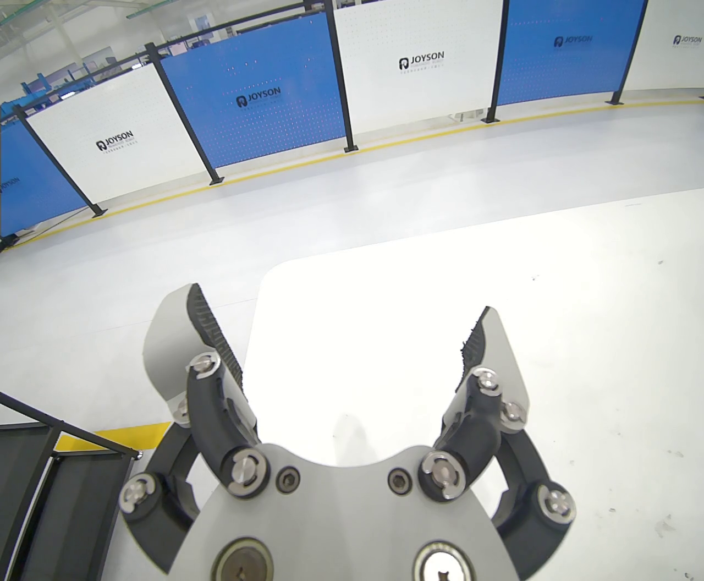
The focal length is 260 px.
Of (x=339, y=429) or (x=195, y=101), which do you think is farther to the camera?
(x=195, y=101)

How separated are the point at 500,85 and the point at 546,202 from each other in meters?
1.625

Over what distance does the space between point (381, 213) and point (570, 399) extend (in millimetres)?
1696

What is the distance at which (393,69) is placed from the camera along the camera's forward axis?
2162 mm

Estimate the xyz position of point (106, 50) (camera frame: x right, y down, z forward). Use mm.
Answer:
(-2165, -2267, 2112)

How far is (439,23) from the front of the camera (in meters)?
1.952

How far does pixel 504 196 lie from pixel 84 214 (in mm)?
4050

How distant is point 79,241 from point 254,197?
70.32 inches

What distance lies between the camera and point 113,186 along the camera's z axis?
2553 mm

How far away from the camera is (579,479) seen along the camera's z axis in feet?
0.635

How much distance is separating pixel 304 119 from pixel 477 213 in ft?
5.923

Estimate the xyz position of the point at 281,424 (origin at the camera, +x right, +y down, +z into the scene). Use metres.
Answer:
(-0.063, 0.129, 0.266)

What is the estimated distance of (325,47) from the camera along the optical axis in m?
1.999

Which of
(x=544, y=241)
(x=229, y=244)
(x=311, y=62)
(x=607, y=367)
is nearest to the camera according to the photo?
(x=607, y=367)

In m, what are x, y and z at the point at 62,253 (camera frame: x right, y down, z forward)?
(-2.617, -0.417, 2.281)

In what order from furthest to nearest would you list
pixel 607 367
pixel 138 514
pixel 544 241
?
pixel 544 241 > pixel 607 367 > pixel 138 514

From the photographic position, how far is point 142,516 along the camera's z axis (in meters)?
0.060

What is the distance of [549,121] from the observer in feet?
7.640

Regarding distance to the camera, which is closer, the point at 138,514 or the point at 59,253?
the point at 138,514

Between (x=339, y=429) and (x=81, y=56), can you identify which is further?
(x=81, y=56)

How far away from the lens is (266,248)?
1758 mm

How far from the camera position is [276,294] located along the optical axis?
39.5 centimetres

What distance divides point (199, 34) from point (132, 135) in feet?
3.486
